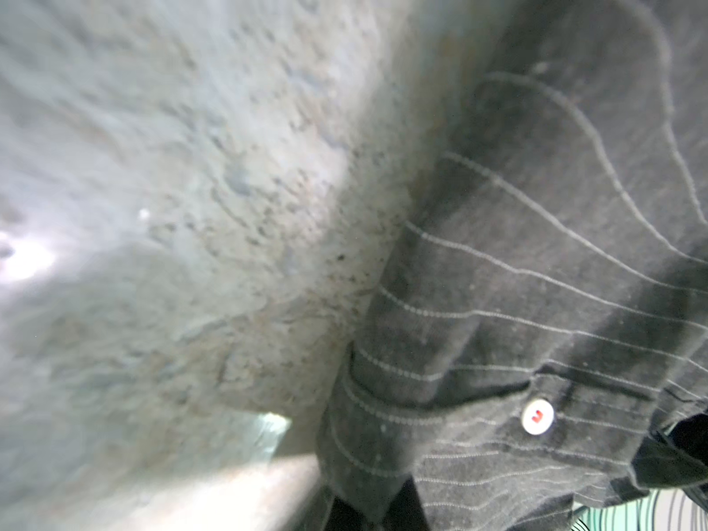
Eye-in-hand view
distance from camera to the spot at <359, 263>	7 cm.
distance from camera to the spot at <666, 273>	8 cm.
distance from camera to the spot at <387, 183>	6 cm.
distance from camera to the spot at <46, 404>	5 cm.
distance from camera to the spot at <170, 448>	7 cm.
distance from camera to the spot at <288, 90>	5 cm.
